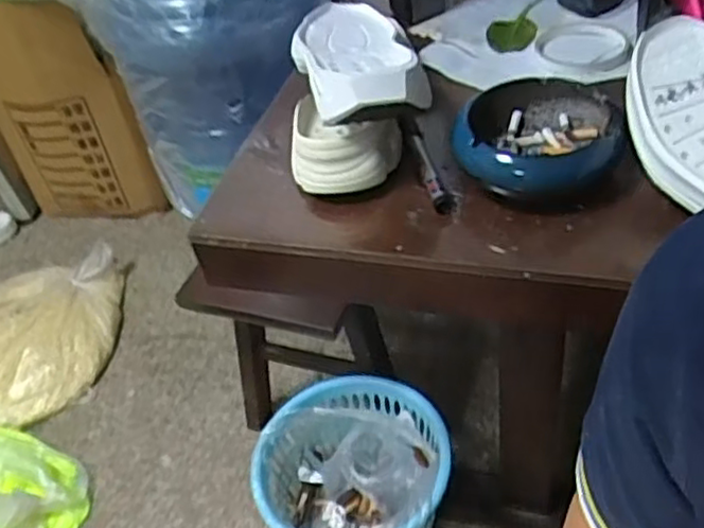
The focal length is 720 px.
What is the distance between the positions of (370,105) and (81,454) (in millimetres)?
988

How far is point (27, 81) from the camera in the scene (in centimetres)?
144.9

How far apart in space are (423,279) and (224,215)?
19.0cm

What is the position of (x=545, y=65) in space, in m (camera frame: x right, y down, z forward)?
(0.196, -0.202, 0.724)

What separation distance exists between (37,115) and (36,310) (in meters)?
0.394

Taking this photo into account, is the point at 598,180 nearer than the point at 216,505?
Yes

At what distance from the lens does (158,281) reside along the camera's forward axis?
156.2 centimetres

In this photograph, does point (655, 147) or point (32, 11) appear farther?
point (32, 11)

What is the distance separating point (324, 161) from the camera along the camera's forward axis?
1.984 ft

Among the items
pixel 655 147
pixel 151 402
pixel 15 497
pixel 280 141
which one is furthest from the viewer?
pixel 151 402

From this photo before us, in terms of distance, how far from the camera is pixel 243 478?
1.221 m

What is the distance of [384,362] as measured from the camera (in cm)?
119.6

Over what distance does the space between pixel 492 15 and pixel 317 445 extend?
2.114ft

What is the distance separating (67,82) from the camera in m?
1.443

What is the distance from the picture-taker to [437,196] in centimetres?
60.0

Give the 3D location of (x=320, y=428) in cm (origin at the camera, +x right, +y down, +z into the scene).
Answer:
(-4.4, 23.7, 104.4)

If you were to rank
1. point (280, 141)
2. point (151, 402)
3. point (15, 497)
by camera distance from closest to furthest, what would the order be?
point (280, 141), point (15, 497), point (151, 402)

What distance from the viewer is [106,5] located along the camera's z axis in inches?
30.03

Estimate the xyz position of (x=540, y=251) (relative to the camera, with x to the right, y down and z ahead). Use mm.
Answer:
(148, -10, 559)

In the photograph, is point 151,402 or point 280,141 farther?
point 151,402

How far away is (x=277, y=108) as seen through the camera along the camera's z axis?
0.798m

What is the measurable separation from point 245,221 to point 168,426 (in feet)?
2.556

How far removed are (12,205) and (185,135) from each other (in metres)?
0.997
